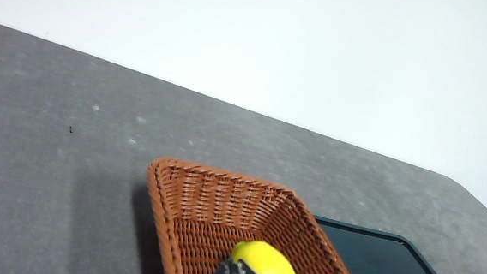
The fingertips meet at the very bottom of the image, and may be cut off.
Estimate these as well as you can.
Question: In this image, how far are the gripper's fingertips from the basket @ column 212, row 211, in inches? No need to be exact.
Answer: I estimate 12 in.

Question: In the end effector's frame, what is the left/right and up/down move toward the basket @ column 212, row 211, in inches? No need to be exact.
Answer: It's 1 in left and 4 in down.

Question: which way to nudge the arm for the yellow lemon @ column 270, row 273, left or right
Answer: For the yellow lemon @ column 270, row 273, it's right.

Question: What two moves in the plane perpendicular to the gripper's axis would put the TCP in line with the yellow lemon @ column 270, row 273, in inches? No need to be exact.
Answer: Go 1 in right and 4 in down.

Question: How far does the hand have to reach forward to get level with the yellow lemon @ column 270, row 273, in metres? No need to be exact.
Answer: 0.17 m ahead.

